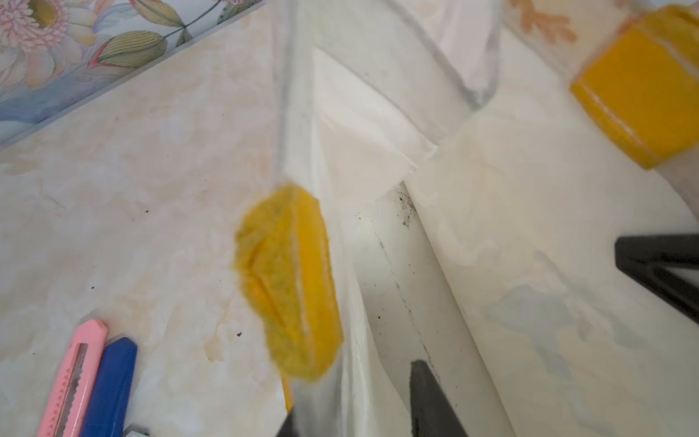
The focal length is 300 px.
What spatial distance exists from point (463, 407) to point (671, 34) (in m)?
0.27

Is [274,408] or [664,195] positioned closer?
[664,195]

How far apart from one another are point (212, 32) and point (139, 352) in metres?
0.31

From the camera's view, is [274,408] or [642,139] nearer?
[642,139]

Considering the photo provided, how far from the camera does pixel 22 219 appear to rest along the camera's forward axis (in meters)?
0.29

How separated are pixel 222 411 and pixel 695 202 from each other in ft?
1.03

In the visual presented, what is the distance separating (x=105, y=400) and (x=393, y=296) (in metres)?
0.24

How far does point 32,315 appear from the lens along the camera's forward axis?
272 millimetres

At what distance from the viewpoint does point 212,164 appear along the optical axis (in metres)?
0.31

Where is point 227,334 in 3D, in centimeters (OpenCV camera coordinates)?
(-10.4, 9.3, 27.2)

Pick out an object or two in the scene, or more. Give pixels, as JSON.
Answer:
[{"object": "yellow handle", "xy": [291, 282]}]

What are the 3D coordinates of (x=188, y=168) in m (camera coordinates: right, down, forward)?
(-0.154, -0.046, 0.305)

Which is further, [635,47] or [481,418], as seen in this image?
[481,418]

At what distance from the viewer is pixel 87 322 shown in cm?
26.7

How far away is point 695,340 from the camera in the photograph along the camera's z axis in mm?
109

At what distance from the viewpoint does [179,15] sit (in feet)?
1.09

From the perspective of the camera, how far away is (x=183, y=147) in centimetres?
30.9

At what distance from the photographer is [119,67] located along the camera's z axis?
13.30 inches
